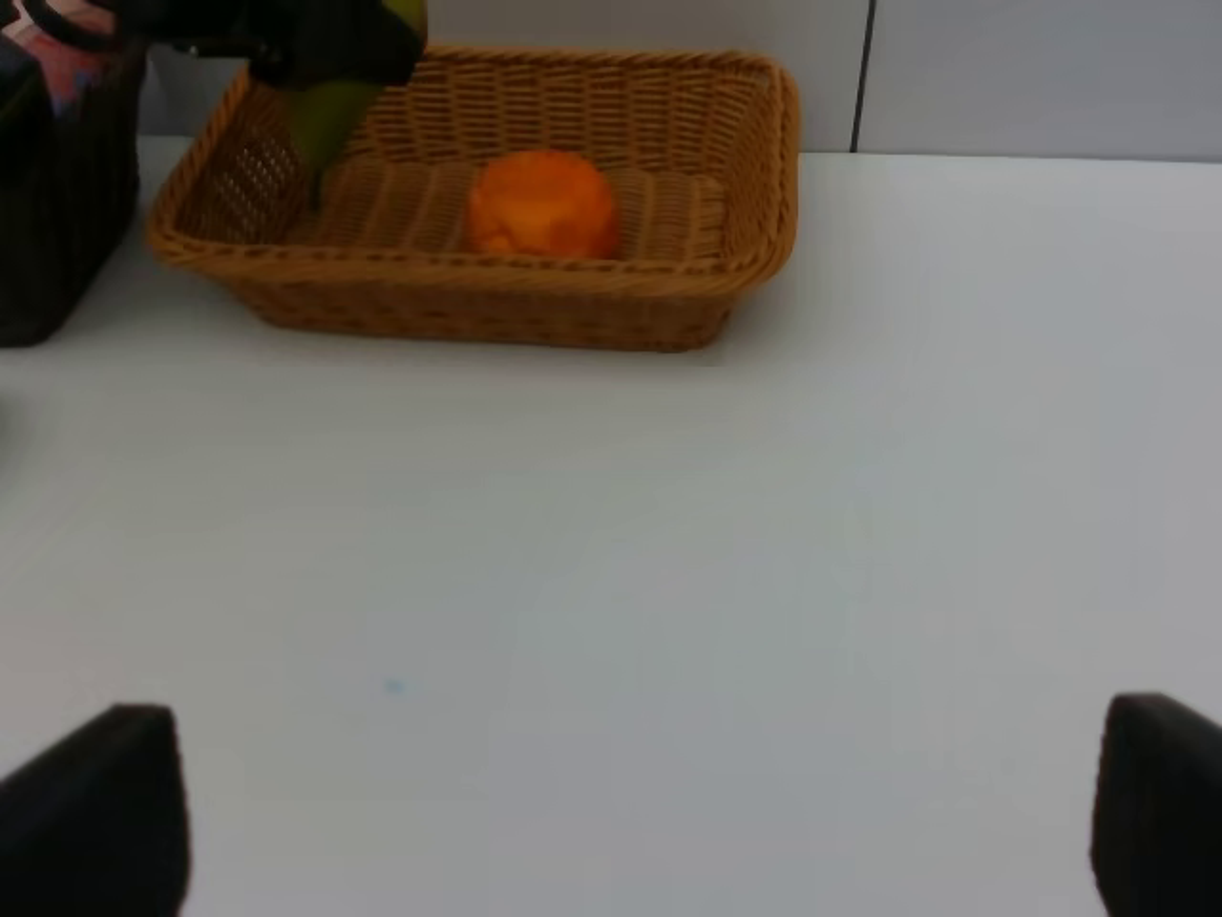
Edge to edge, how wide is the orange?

0.069 m

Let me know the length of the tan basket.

0.294 m

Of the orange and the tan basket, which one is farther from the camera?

the tan basket

